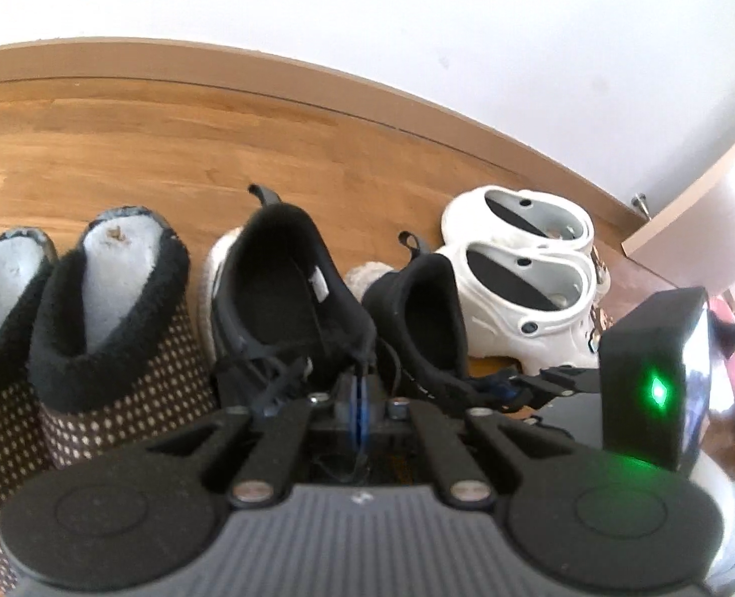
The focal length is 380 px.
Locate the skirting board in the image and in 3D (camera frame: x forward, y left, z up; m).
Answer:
[210, 73], at (0.327, 0.180, 0.256)

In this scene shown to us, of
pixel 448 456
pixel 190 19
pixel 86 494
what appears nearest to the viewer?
pixel 86 494

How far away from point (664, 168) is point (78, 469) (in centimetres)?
92.8

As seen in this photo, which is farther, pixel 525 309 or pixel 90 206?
pixel 525 309

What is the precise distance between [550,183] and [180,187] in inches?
23.60

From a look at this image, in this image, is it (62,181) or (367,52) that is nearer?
(62,181)

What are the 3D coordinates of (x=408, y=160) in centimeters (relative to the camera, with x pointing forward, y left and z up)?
(42.6, -5.2, 17.3)

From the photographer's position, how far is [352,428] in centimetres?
9.3

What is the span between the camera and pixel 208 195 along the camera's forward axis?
27.6 centimetres

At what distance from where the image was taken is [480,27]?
0.330 meters

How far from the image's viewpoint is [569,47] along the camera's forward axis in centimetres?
34.6

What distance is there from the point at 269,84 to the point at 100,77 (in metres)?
0.210

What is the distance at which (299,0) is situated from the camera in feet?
0.938

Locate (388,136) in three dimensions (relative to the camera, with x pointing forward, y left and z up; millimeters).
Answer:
(431, -28, 208)

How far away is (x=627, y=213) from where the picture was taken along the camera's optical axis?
0.663 m

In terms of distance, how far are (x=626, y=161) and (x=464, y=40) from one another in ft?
1.462

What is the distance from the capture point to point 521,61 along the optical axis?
0.373 meters

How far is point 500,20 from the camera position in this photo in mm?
320
